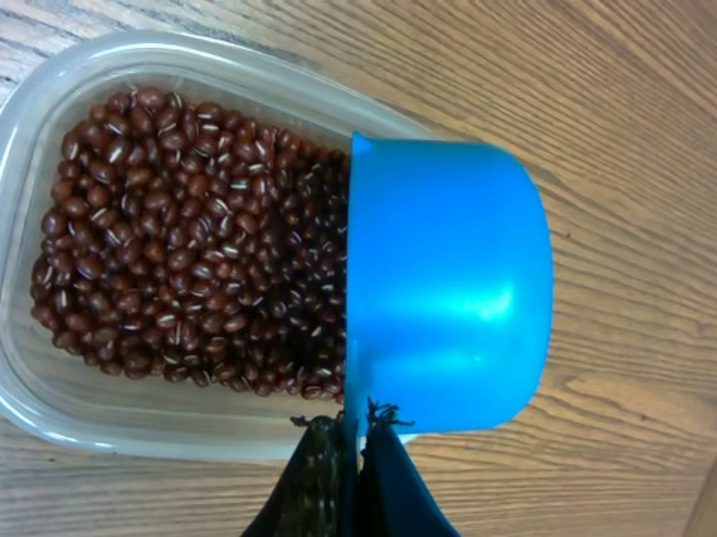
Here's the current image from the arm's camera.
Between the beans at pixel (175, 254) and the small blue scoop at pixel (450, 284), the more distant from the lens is the beans.
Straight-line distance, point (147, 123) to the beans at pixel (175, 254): 4 centimeters.
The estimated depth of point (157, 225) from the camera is 15 centimeters.
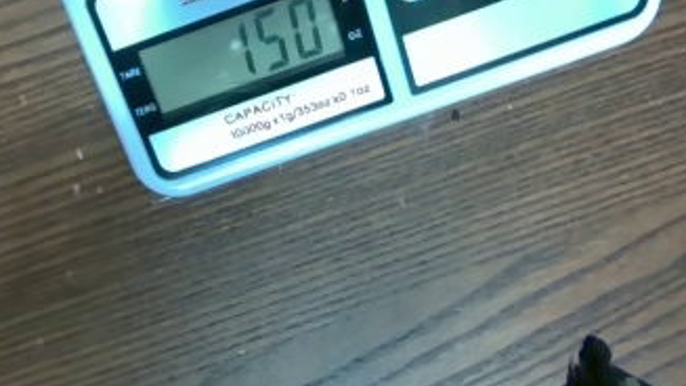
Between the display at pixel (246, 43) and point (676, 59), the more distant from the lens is point (676, 59).
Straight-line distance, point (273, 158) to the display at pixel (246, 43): 3 centimeters.
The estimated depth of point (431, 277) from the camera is 22 centimeters.
